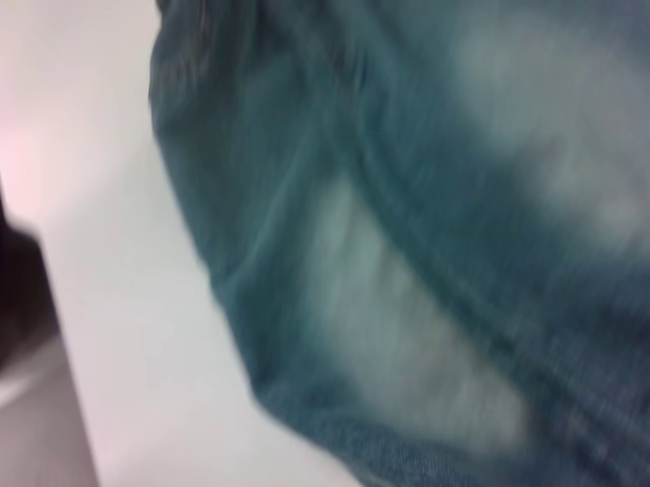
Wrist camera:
Question: farther from camera: the surface at (67,48) than the surface at (117,430)? True or false?
Answer: True

Question: How far is the surface at (52,450) from me, looking through this camera?
Answer: Approx. 31.8 in

Question: Given 7 in, is the surface at (364,291) nearer the camera than that? True or false?
Answer: False

